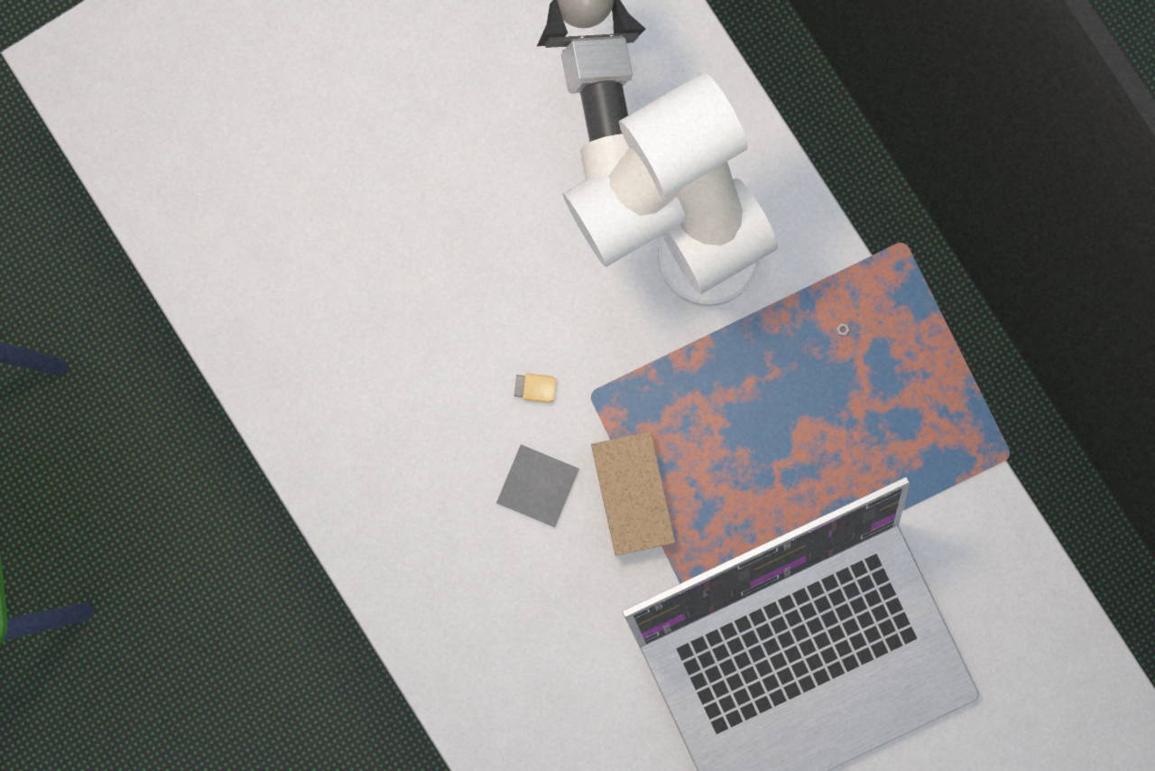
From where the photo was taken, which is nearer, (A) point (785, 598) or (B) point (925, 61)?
(A) point (785, 598)

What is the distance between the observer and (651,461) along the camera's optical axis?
2133mm

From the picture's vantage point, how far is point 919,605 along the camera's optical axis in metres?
2.14

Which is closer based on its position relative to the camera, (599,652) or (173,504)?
(599,652)

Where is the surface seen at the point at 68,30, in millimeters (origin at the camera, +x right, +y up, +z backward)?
(-618, 431, -2200)

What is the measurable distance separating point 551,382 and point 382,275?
242 millimetres

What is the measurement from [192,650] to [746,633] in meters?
1.02

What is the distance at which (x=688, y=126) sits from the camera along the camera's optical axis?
1811mm

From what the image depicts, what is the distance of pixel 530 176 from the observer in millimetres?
2188

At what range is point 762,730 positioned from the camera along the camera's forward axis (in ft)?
7.00

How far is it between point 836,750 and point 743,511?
0.984 feet

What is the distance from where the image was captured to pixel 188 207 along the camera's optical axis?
2.19m

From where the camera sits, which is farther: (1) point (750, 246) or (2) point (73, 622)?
(2) point (73, 622)

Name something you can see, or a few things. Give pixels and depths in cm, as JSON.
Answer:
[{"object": "box", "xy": [632, 493], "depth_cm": 213.1}, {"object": "plug", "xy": [535, 387], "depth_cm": 216.0}]

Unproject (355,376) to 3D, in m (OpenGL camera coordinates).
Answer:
(-0.267, 0.010, -2.173)

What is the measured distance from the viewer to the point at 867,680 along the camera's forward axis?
2138mm

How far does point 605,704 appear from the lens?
2.15m

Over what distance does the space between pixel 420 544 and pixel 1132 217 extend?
0.91 meters
